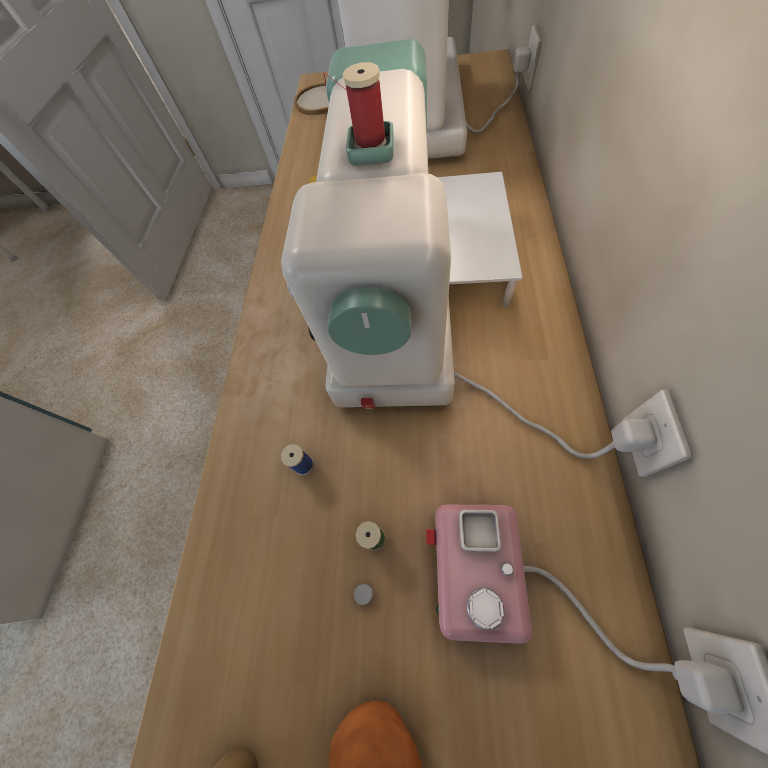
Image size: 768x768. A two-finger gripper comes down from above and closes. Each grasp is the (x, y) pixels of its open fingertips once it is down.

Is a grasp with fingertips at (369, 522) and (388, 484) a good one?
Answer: No

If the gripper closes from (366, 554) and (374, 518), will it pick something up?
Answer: Yes

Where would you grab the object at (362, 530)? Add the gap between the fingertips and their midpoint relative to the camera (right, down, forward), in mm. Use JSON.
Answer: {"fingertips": [[362, 557], [380, 516]], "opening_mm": 49, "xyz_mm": [-14, 179, 425]}

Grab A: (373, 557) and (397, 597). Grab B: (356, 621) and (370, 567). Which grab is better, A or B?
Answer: B

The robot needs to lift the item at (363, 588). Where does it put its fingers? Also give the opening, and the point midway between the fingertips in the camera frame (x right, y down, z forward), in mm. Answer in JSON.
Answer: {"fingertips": [[358, 575], [369, 613]], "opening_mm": 42, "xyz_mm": [-23, 243, 419]}

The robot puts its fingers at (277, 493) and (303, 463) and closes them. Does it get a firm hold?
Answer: No

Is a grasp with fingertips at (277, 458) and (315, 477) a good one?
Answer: Yes

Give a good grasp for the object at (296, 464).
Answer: [[286, 476], [311, 447]]

